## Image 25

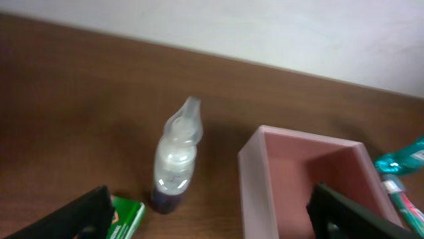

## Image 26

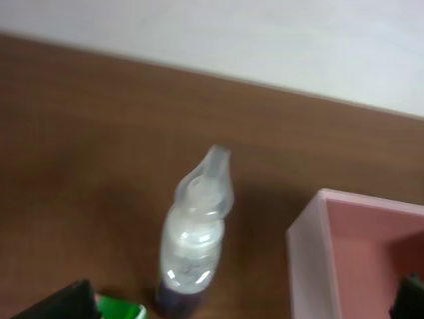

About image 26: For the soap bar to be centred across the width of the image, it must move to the right.
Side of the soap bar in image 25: left.
